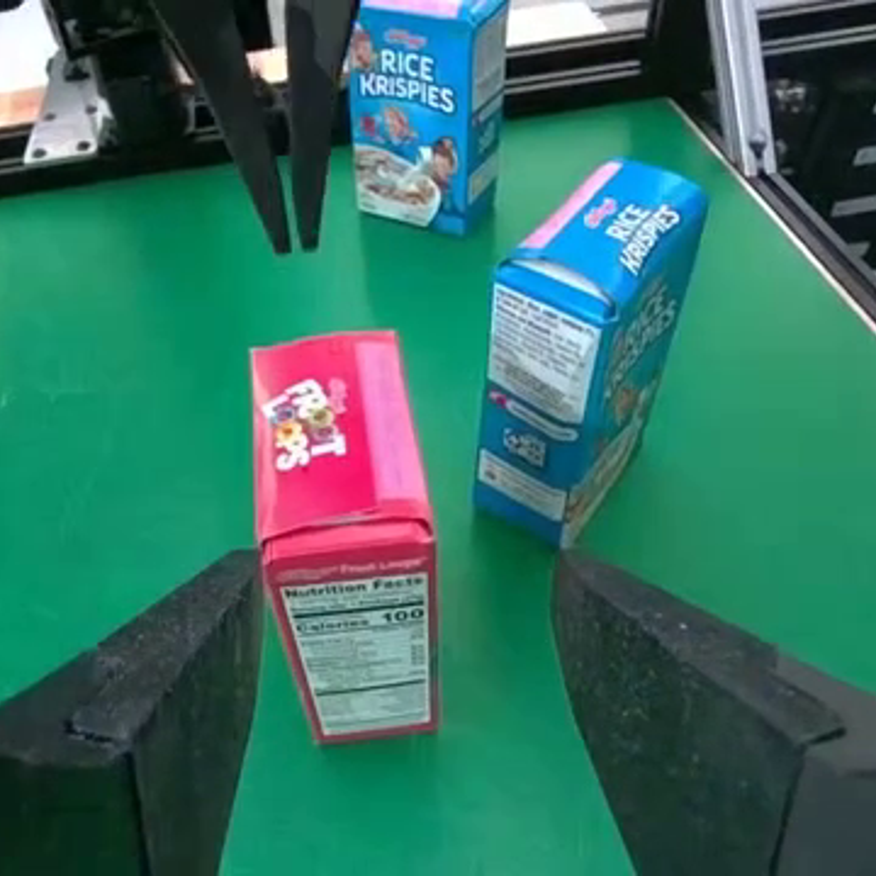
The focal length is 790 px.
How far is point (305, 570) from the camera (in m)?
0.183
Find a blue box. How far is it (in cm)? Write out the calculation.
Position in the image: (424, 57)
Edge pixels: (350, 110), (501, 118)
Span in pixels = sqrt((501 - 350)^2 + (118 - 110)^2) = 151 px
Actual span: about 8.1 cm
Depth = focal length * actual span / span in pixels = 790 * 8.1 / 151 = 42.4 cm
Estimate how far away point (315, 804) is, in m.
0.257
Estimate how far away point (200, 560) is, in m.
0.325
